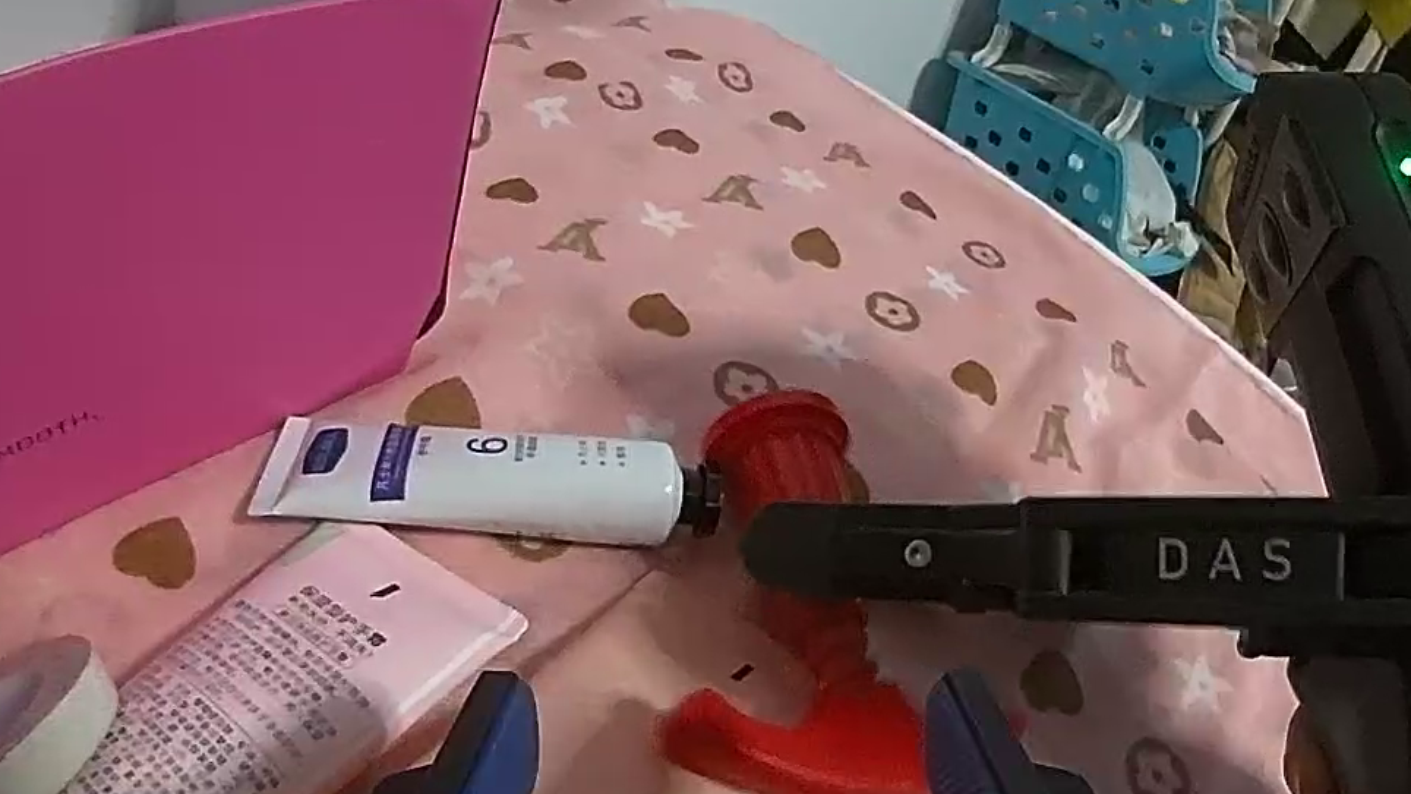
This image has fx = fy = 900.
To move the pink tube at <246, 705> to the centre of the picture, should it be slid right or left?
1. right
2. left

1. right

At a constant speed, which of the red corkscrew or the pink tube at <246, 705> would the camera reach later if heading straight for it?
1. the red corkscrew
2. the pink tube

1. the red corkscrew

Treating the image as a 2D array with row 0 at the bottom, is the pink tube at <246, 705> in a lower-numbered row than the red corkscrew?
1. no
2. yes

2. yes

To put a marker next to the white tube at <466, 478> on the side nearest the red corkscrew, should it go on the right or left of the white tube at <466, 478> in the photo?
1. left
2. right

2. right

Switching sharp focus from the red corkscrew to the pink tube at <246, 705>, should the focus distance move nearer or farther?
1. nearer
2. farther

1. nearer

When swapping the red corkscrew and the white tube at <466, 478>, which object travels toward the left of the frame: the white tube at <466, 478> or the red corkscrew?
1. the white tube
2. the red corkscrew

2. the red corkscrew

